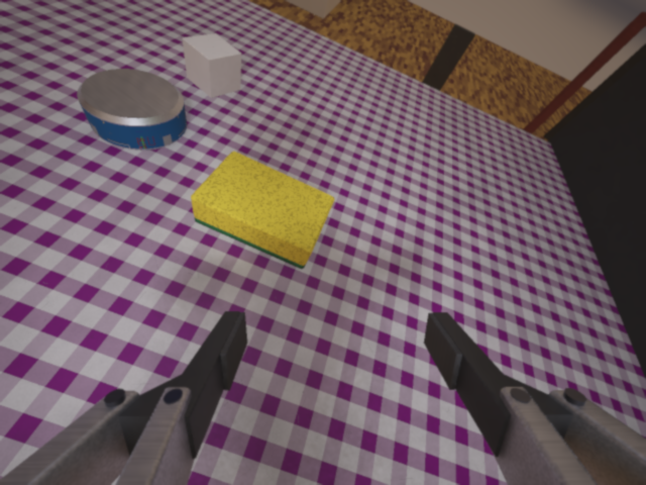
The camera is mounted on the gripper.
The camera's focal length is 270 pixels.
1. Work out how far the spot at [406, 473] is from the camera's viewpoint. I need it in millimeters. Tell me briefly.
The distance between the lens and the spot at [406, 473] is 185 mm.
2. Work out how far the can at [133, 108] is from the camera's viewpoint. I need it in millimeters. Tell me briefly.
The distance between the lens and the can at [133, 108] is 244 mm.
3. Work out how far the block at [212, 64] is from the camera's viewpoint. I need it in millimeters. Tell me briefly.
The distance between the lens and the block at [212, 64] is 307 mm.
